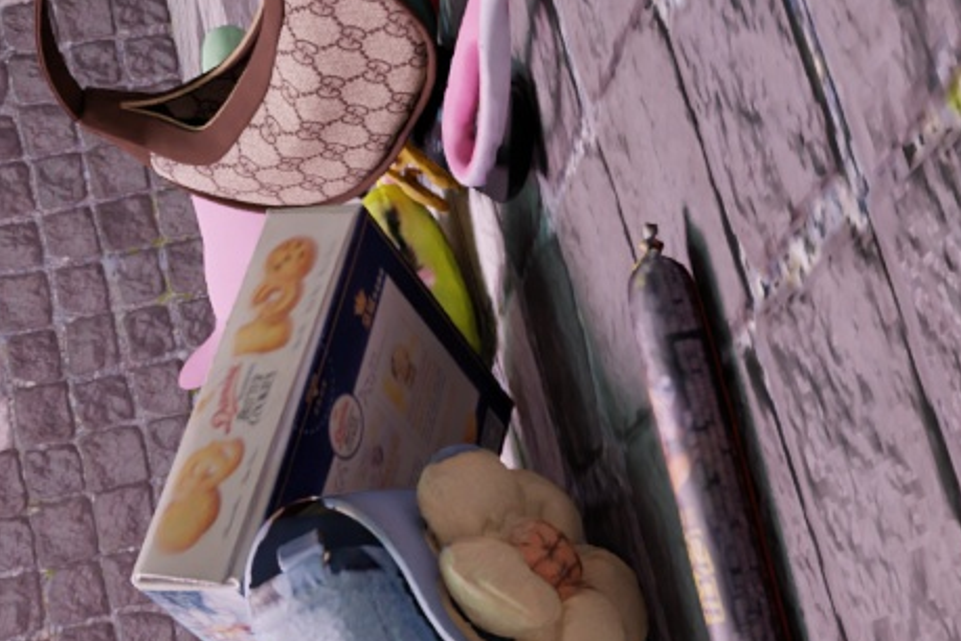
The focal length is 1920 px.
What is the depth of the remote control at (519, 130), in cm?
67.9
